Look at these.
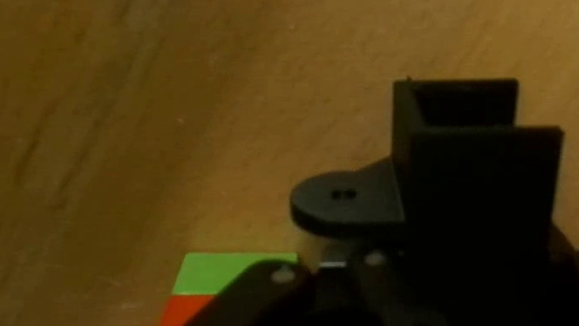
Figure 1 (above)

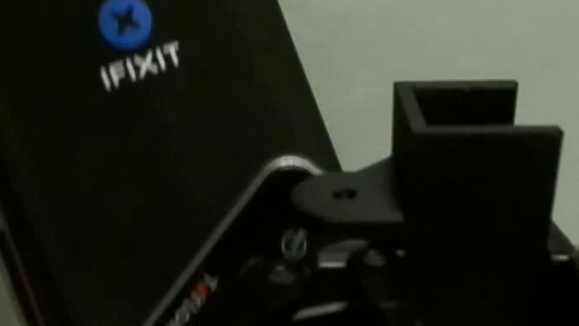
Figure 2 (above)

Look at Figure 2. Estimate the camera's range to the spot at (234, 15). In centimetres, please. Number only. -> 26.4
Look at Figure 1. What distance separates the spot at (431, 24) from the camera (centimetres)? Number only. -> 14.7
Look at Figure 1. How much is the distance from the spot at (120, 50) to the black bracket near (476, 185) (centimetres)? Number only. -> 9.1
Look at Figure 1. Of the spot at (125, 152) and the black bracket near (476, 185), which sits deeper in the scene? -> spot at (125, 152)
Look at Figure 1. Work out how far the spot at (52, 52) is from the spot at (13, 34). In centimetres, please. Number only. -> 1.0
